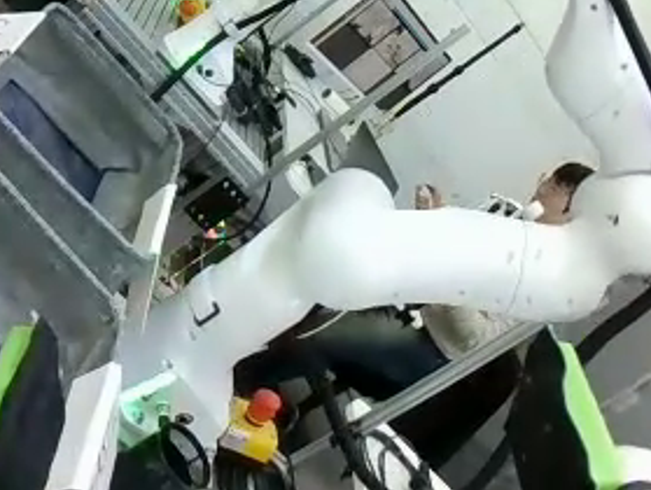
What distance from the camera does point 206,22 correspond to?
77.31 inches

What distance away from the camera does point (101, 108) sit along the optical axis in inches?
36.75

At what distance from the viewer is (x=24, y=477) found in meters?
0.117

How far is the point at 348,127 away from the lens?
95.25 inches

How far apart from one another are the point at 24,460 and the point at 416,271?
0.782m

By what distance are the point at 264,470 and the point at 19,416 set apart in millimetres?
1066

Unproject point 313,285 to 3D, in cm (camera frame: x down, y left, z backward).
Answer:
(4.4, 1.2, -91.0)

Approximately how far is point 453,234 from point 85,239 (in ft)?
1.271

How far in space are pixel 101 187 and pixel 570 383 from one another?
85.5 cm

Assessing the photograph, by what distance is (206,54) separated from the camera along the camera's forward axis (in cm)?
196.9

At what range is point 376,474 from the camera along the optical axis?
1.267 metres

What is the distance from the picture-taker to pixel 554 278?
2.847ft

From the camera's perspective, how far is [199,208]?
2.137 metres

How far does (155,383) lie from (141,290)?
8.73 inches

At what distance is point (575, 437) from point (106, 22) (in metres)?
1.842

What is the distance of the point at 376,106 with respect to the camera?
9.137ft

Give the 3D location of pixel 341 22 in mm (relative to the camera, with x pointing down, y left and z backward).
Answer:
(-733, -62, -2735)

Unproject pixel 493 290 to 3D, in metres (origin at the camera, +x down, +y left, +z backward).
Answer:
(0.050, -0.178, -0.886)
